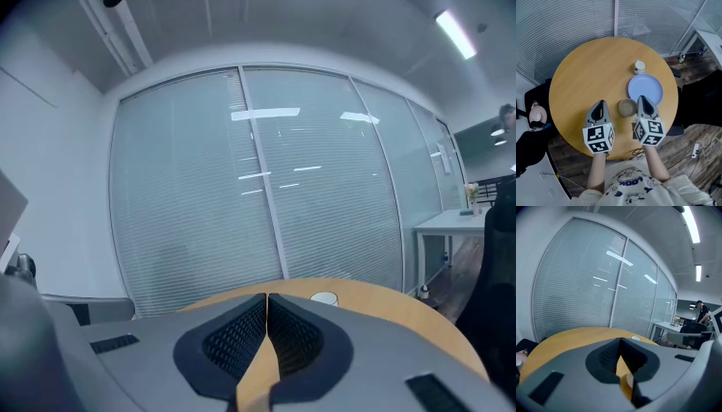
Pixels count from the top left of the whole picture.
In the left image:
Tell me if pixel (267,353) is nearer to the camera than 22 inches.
yep
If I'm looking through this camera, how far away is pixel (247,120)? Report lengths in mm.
901 millimetres
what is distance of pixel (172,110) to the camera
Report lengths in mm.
876 millimetres
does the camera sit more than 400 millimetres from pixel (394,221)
yep
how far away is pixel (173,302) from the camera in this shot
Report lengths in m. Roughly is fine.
0.72 metres
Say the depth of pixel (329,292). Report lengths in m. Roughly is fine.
0.33 metres
